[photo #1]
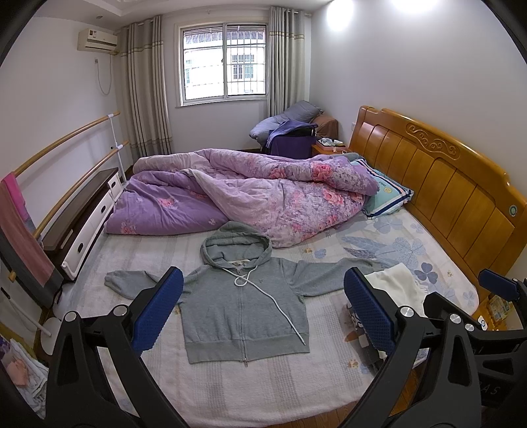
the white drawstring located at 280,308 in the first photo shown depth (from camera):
67.7 cm
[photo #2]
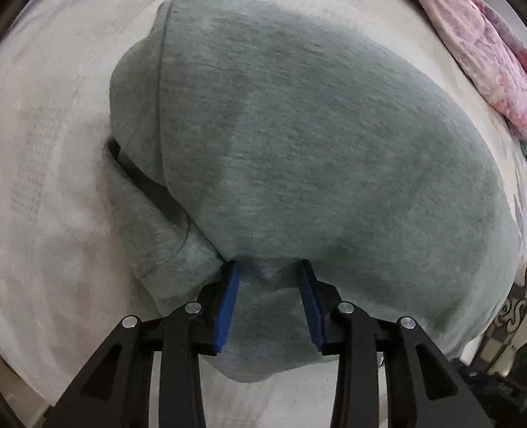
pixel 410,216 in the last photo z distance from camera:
9.3 cm
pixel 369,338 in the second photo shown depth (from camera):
5.6 cm
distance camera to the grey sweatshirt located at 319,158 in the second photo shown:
8.5 cm
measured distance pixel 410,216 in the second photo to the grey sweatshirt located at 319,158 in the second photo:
5.9 cm
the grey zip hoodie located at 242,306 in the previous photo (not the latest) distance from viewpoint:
68.1 cm
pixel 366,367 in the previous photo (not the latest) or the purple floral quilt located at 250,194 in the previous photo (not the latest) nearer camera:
pixel 366,367 in the previous photo (not the latest)
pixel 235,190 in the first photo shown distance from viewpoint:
104.3 cm
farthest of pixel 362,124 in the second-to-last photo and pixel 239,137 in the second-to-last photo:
pixel 239,137 in the second-to-last photo
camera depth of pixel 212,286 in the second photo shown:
8.9 cm
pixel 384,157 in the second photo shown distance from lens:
8.4 cm
